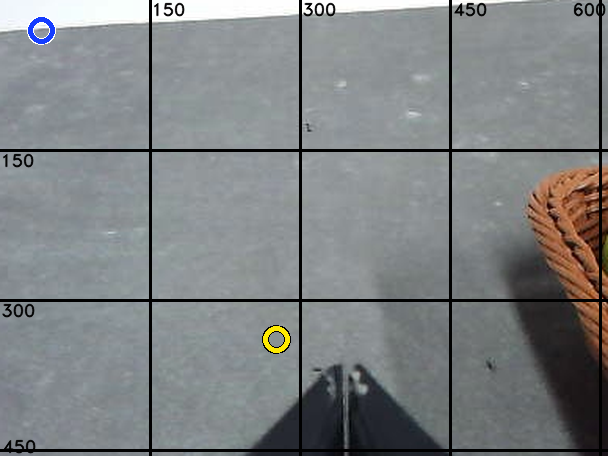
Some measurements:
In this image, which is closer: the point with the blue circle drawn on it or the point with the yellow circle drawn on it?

The point with the yellow circle drawn on it

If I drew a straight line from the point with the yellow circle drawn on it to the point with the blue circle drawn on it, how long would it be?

0.526 meters

